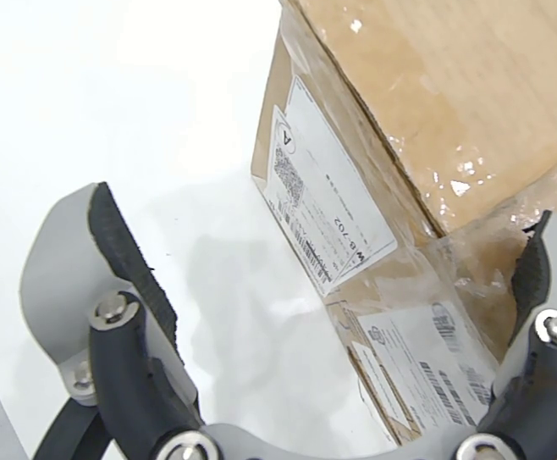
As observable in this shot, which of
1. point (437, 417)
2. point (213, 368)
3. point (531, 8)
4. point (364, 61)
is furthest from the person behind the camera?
point (213, 368)

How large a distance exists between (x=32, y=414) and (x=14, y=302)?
0.199 ft

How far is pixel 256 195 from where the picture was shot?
0.280 meters

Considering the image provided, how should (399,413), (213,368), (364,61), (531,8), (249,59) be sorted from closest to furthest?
(364,61) → (531,8) → (399,413) → (213,368) → (249,59)

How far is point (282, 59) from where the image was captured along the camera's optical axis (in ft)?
0.497

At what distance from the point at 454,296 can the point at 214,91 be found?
0.237 metres

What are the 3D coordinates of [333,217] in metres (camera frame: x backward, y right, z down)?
(-0.177, 0.024, -0.005)

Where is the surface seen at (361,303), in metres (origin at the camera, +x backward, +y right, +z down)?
(-0.192, 0.039, 0.035)

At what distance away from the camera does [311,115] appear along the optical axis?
0.151 metres

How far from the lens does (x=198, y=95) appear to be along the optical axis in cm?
29.2

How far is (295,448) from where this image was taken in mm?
247

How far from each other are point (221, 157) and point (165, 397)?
22.4cm

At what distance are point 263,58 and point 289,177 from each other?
148 mm

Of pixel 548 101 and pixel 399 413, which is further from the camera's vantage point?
pixel 399 413

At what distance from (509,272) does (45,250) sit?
0.117 metres

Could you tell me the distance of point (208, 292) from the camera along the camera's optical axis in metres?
0.261

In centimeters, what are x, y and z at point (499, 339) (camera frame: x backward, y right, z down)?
(-11.0, 6.3, 3.1)

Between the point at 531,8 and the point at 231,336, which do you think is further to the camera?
the point at 231,336

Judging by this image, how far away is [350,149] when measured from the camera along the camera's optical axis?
0.445 feet

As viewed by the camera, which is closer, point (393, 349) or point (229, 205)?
point (393, 349)

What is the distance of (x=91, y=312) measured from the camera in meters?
0.082

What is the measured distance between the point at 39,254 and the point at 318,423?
21.2 cm

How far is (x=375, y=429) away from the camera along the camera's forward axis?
0.836ft
